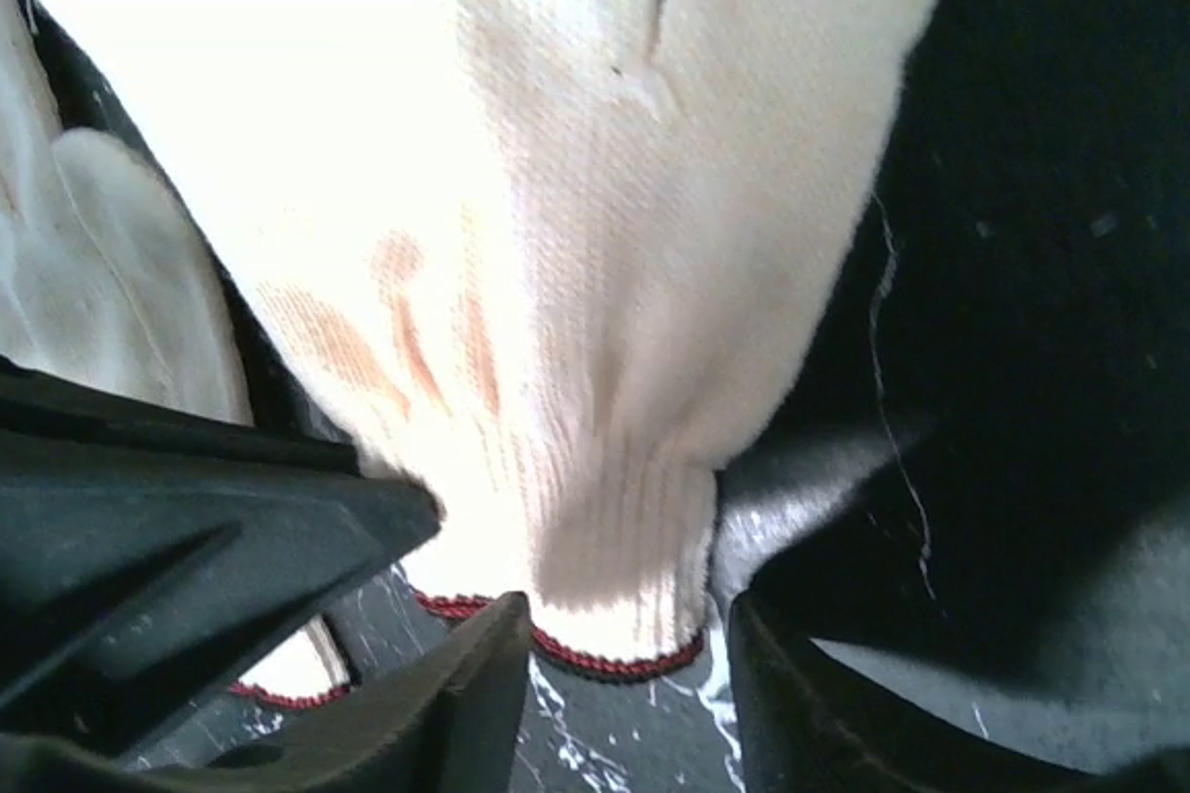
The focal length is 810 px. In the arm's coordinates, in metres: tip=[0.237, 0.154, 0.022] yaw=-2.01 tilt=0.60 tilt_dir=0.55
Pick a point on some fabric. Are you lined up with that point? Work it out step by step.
Fabric: at (99, 283)
Going straight down, the gripper lands at: (630, 609)
Gap right in the image ~ -0.146 m
Gap up in the image ~ 0.038 m
Image right, in the arm's axes = (cos(yaw), sin(yaw)) = (cos(-2.01), sin(-2.01)) = (-0.425, -0.905)
Image up, in the arm's axes = (-sin(yaw), cos(yaw)) = (0.905, -0.425)
Move = gap right * image right + gap up * image up = -0.146 * (-0.425, -0.905) + 0.038 * (0.905, -0.425) = (0.096, 0.116) m
Goal = tip + move = (0.237, 0.154) + (0.096, 0.116) = (0.333, 0.270) m
Distance to move = sqrt(0.096**2 + 0.116**2) = 0.151 m
Lined up (within 0.02 m)? 0.151 >= 0.02, so no
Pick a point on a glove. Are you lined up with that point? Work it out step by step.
Glove: at (534, 237)
Going straight down, the gripper lands at: (630, 609)
Gap right in the image ~ -0.010 m
Gap up in the image ~ 0.067 m
Image right, in the arm's axes = (cos(yaw), sin(yaw)) = (cos(-2.01), sin(-2.01)) = (-0.425, -0.905)
Image up, in the arm's axes = (-sin(yaw), cos(yaw)) = (0.905, -0.425)
Move = gap right * image right + gap up * image up = -0.010 * (-0.425, -0.905) + 0.067 * (0.905, -0.425) = (0.065, -0.019) m
Goal = tip + move = (0.237, 0.154) + (0.065, -0.019) = (0.302, 0.135) m
Distance to move = sqrt(0.065**2 + (-0.019)**2) = 0.068 m
Lined up (within 0.02 m)? 0.068 >= 0.02, so no
